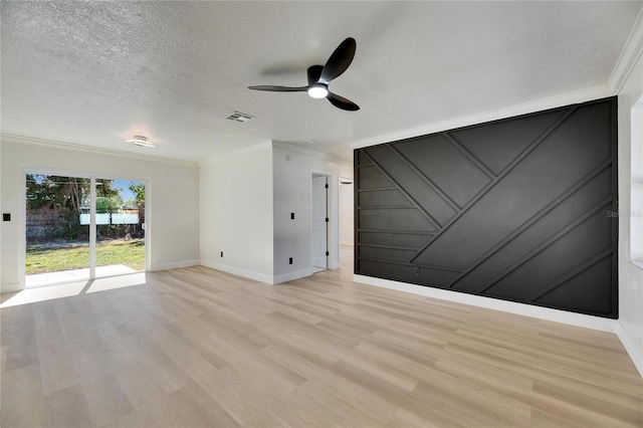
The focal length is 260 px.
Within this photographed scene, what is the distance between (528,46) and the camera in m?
2.04

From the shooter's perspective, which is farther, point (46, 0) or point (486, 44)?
point (486, 44)

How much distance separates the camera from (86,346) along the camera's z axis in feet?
8.20

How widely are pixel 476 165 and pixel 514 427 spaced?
291cm

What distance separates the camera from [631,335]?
2279 mm

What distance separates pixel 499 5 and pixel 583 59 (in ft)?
4.12

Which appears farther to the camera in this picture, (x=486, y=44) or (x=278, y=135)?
(x=278, y=135)

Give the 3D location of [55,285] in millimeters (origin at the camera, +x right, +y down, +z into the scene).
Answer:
(-4707, 1272, 4621)

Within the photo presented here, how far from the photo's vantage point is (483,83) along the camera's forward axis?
264 centimetres

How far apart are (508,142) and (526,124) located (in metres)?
0.26

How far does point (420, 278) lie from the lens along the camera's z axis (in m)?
4.03

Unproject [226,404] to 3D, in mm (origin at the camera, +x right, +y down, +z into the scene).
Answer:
(-628, 1259, 1726)

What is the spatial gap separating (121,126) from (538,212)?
5658mm

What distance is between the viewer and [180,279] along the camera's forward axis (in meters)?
5.02

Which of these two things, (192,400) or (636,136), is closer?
(192,400)

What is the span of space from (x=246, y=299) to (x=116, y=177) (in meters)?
4.01

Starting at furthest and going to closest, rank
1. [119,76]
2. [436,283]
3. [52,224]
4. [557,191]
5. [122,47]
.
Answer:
[52,224]
[436,283]
[557,191]
[119,76]
[122,47]

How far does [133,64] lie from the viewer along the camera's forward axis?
7.36 feet

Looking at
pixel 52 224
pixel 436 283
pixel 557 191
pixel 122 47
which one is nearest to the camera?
pixel 122 47

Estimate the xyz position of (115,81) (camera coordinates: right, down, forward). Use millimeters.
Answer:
(-1994, -1276, 2520)

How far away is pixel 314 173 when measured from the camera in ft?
18.5

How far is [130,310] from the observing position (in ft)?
11.2

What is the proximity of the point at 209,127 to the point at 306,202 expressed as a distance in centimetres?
225
